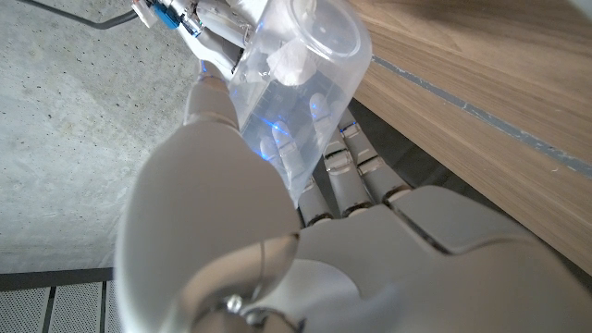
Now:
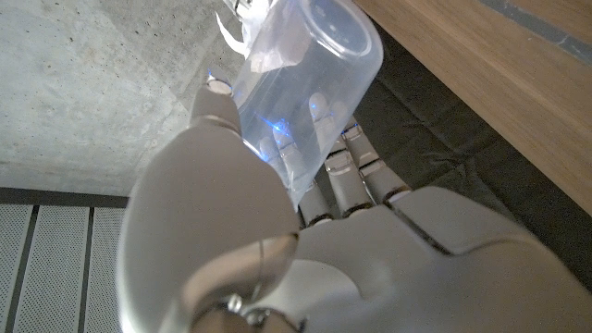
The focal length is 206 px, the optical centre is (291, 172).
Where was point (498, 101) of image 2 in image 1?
[440, 145]
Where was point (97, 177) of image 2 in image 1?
[64, 250]
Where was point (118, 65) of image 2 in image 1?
[97, 135]
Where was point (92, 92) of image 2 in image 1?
[66, 162]
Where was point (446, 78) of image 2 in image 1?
[398, 126]
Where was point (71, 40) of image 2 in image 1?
[50, 116]
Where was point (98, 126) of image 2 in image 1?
[70, 195]
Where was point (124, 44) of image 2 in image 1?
[104, 116]
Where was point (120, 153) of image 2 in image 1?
[93, 220]
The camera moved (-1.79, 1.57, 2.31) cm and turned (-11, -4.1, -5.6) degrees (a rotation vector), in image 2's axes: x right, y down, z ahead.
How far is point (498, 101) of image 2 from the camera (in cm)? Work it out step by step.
Match in image 1: (440, 145)
Lens distortion: small, but non-square pixels can throw off triangulation
Depth ~ 33.0 cm
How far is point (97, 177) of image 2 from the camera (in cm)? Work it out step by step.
Match in image 1: (64, 250)
Lens distortion: small, but non-square pixels can throw off triangulation
Depth ~ 109.9 cm
